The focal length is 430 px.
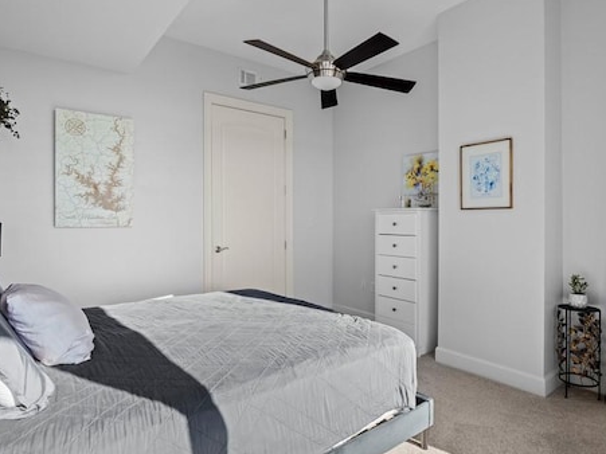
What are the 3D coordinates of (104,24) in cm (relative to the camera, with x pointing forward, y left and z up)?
(283, 124, 127)

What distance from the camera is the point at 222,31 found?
12.4ft

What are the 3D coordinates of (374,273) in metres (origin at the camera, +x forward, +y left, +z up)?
(4.49, -0.77, -0.49)

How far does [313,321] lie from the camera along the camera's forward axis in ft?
7.53

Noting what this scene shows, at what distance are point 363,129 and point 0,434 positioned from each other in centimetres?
406

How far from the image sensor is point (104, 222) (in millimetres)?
3617

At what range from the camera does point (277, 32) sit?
3.79m

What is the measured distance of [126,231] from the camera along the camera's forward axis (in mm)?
3735

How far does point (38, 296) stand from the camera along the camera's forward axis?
71.6 inches

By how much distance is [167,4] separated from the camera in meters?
2.56

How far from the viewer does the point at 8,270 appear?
3.30 meters

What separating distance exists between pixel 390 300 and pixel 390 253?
0.44 meters

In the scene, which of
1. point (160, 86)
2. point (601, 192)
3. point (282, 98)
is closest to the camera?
point (601, 192)

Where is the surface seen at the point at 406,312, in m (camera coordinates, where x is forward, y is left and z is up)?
(3.70, -0.92, -0.76)

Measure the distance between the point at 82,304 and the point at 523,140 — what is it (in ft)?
11.7

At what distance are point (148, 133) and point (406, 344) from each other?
114 inches

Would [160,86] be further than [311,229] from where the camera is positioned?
No

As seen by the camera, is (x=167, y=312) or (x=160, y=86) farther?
(x=160, y=86)

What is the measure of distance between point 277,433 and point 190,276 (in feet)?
8.77

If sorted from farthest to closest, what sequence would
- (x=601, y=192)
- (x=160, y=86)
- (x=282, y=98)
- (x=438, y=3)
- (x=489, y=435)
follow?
(x=282, y=98) → (x=160, y=86) → (x=438, y=3) → (x=601, y=192) → (x=489, y=435)

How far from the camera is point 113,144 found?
3.64 meters

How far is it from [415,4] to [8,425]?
3.47m
